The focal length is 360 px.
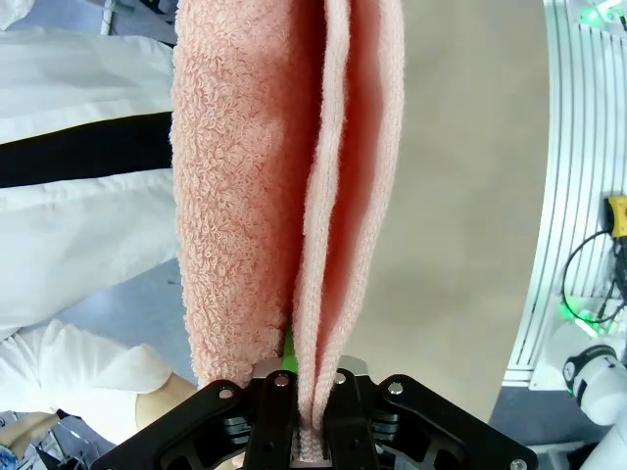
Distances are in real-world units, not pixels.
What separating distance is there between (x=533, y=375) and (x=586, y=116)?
58.4 centimetres

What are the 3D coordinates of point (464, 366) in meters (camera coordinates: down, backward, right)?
(0.224, -0.567, 0.272)

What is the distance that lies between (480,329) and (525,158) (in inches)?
11.51

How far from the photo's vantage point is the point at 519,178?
483 millimetres

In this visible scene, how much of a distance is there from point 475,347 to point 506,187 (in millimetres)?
276

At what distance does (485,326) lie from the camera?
54.4 centimetres

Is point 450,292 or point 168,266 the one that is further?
point 168,266

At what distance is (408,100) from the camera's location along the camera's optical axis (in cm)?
49.7

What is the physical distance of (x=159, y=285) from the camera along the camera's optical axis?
5.755 feet

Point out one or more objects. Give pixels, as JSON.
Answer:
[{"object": "towel", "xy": [285, 195]}]

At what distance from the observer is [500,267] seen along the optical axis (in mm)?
519

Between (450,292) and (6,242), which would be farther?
(450,292)

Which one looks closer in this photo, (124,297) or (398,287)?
(398,287)

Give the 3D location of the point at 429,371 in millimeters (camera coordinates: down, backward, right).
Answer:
(234, -585, 210)

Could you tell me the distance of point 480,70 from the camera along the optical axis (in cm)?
46.0

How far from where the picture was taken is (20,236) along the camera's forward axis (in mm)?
316

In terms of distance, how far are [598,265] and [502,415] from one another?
1358 millimetres

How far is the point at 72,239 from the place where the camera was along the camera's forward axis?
40.1cm
